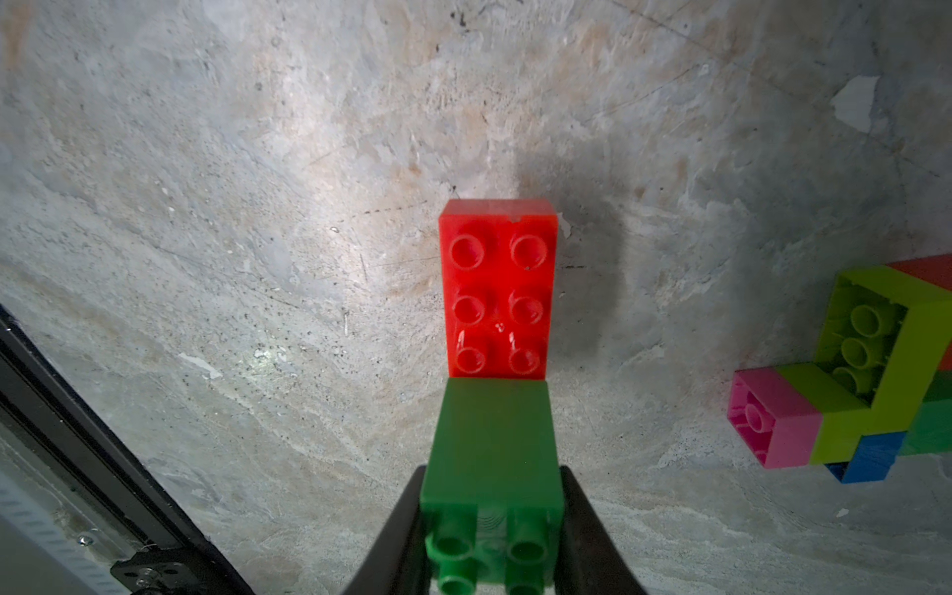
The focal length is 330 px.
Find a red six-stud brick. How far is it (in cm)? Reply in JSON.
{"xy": [498, 287], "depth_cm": 9.8}
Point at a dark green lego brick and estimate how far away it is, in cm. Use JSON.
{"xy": [493, 454], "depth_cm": 8.6}
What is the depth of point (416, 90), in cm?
12.7
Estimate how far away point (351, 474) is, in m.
0.223
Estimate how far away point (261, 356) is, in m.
0.183
